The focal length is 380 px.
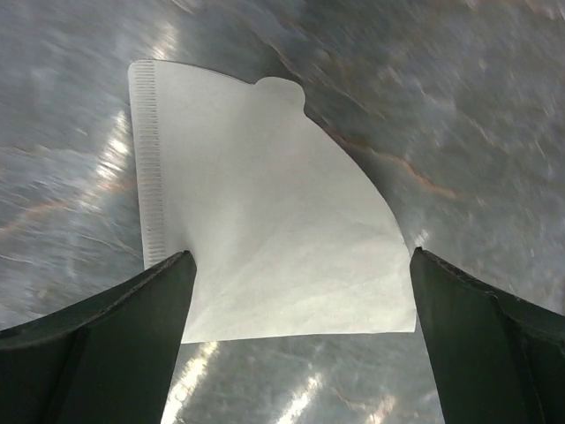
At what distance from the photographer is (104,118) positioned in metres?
0.13

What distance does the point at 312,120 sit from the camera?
13.8 centimetres

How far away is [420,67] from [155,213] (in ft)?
0.36

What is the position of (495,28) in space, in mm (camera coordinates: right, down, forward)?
(77, -67, 133)

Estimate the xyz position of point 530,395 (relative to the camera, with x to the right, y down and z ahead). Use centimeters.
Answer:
(4.7, 3.5, 6.8)

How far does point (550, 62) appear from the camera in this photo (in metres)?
0.14

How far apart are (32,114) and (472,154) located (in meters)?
0.16

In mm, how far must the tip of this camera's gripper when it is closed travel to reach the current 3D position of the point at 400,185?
50

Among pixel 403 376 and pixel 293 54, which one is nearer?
pixel 293 54

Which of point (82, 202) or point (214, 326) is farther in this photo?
point (214, 326)

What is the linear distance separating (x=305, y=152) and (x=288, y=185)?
0.01m

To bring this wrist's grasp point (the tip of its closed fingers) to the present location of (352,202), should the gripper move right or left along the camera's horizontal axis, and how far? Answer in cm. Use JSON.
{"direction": "right", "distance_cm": 2.0}

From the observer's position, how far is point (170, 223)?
0.481ft

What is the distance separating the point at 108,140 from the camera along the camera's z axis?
0.435 feet

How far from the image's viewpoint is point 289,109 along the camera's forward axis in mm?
136

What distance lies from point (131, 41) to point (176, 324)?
9.2 centimetres

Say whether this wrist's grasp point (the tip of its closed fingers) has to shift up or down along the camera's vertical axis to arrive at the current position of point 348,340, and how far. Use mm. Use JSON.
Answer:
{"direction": "down", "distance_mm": 43}

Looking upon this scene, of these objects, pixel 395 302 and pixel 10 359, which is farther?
pixel 395 302

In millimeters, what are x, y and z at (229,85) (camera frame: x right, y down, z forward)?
(-18, -43, 130)

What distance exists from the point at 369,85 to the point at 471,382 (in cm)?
10.0

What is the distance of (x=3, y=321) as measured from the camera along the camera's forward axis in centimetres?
15.5

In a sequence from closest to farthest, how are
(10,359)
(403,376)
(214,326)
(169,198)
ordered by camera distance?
(10,359) → (169,198) → (214,326) → (403,376)

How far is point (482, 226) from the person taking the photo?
16.6 centimetres

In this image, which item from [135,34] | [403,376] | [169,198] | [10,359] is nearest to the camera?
[10,359]

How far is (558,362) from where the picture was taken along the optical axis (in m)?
0.06

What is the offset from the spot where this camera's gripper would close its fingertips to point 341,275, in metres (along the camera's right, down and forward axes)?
(0.018, 0.008, 0.015)

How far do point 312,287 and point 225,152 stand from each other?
0.07 m
